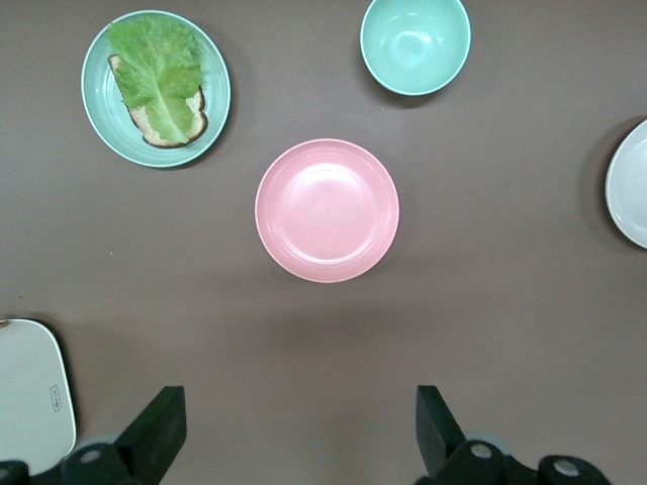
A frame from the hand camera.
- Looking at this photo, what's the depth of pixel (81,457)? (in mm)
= 103
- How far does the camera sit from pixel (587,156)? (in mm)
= 539
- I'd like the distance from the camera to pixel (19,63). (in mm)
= 536
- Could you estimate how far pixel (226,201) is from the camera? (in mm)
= 562
